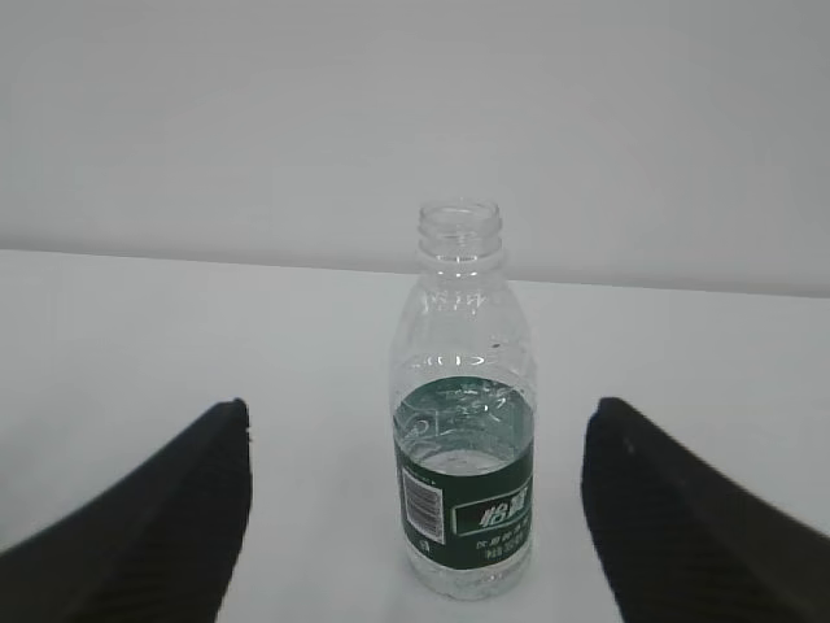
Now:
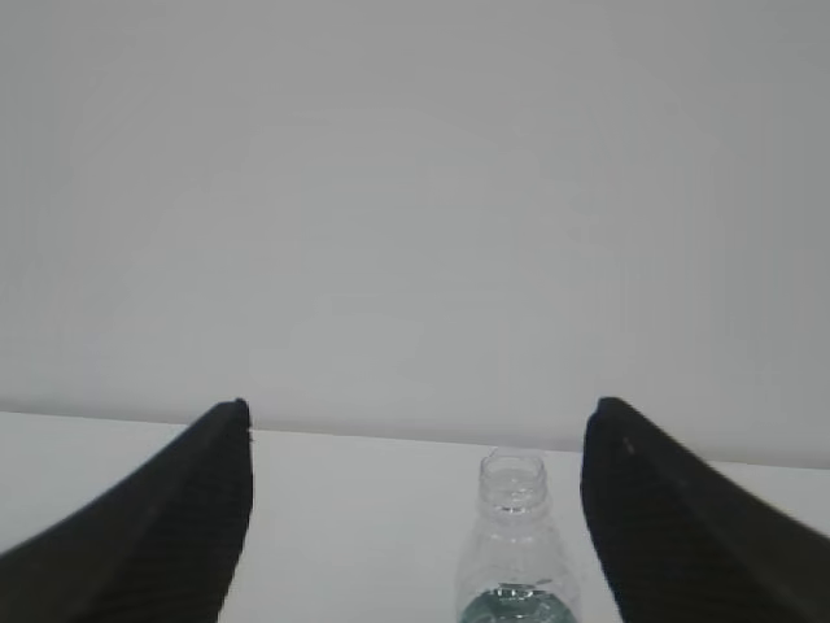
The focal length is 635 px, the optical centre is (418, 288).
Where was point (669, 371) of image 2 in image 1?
[639, 190]
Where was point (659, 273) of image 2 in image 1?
[639, 68]
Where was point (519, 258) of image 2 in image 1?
[480, 50]
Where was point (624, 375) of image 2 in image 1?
[589, 195]
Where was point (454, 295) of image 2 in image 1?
[404, 98]
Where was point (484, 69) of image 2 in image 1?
out of view
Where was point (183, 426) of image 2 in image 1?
[99, 256]
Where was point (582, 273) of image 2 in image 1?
[552, 69]
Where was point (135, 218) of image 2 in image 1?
out of view
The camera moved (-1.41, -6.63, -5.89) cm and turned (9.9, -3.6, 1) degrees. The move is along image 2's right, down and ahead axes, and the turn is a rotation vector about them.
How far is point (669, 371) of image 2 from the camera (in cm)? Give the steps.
Match in image 1: (639, 190)
Lens distortion: small
Without the rotation = (639, 190) rotated by (-9.9, 3.6, -1) degrees = (681, 295)
Disparity in y = 295 - 371 = -76 px
Pixels from centre = 295 - 288 = 7 px
Depth = (focal length × move down - pixels from centre × move ahead) / disparity = (635 × (-6.63) - 7 × (-5.89)) / (-76) = (-4210.05 - (-41.23)) / (-76) = -4168.82 / (-76) = 54.9 cm
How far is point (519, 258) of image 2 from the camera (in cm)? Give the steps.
Match in image 1: (480, 50)
Lens distortion: small
Without the rotation = (480, 50) rotated by (-9.9, 3.6, -1) degrees = (514, 166)
Disparity in y = 166 - 258 = -92 px
Pixels from centre = 166 - 288 = -122 px
Depth = (focal length × move down - pixels from centre × move ahead) / disparity = (635 × (-6.63) - (-122) × (-5.89)) / (-92) = (-4210.05 - 718.58) / (-92) = -4928.63 / (-92) = 53.6 cm
